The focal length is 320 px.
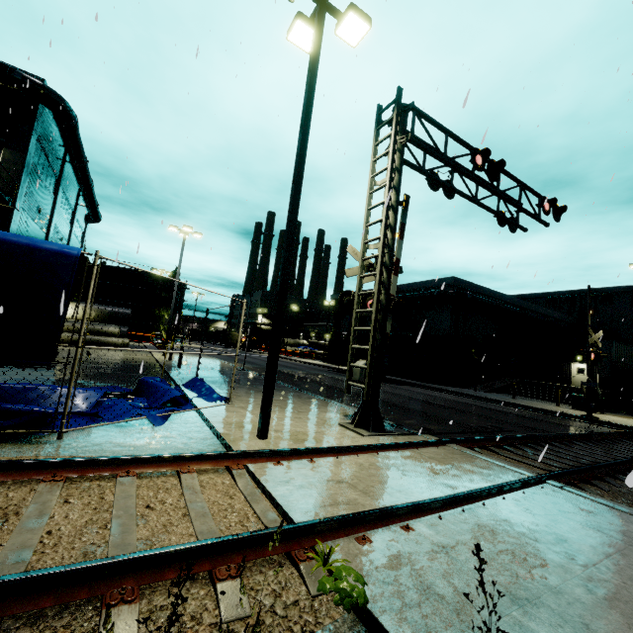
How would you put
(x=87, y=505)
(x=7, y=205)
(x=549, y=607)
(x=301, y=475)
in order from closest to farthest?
(x=549, y=607) → (x=87, y=505) → (x=301, y=475) → (x=7, y=205)

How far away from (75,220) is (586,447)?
41.6m

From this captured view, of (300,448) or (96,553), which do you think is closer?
(96,553)

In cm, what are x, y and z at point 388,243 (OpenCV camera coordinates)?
(183, -186, 809)

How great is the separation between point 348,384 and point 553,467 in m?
5.10

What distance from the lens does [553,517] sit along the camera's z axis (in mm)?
4336

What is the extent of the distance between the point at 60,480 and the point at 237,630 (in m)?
2.79

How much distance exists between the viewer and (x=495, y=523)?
396 centimetres

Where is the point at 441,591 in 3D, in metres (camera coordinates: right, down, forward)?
(1.05, 2.30, 2.65)

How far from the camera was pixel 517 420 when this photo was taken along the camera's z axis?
15.0 m

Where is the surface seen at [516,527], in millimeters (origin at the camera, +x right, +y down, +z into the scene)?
(2484, 2619, 3926)

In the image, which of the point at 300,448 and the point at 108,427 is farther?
the point at 108,427

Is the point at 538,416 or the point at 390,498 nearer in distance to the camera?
the point at 390,498

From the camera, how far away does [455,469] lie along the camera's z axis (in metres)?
5.88

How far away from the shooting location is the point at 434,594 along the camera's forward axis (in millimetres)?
2602

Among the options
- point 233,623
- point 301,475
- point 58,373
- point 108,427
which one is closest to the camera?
point 233,623

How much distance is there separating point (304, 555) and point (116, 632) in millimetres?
1455

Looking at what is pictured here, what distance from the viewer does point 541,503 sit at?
4762 millimetres

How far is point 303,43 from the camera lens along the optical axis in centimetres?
822

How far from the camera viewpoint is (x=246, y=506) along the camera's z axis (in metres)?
3.81

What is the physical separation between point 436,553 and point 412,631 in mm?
1107

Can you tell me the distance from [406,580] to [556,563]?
1798 mm

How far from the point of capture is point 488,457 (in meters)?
6.88
